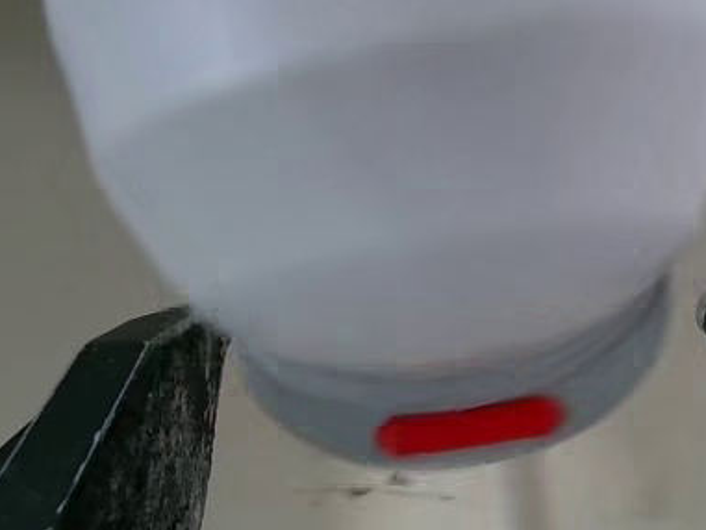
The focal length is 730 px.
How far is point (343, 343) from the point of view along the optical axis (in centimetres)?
7.4

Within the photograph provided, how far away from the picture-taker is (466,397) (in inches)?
2.95

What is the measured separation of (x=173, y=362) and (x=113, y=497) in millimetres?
17

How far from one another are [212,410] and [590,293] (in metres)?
0.047

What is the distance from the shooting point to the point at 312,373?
3.19 inches

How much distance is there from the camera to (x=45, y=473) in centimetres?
6.2

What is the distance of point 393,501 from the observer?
130 millimetres

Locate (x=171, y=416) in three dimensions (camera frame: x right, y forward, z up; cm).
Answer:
(-1.9, 7.8, -1.6)

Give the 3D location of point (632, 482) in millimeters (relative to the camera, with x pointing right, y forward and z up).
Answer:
(49, 123, -38)

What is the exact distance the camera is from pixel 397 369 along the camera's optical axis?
0.247 feet

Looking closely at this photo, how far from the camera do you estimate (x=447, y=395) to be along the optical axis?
7.5 centimetres

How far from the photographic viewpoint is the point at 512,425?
0.075 meters

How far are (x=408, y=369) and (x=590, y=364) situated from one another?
0.023 meters

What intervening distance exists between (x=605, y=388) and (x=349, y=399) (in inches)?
1.21

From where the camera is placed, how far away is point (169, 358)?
0.078 m

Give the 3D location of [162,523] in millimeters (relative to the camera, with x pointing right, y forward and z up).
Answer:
(-19, 74, -26)
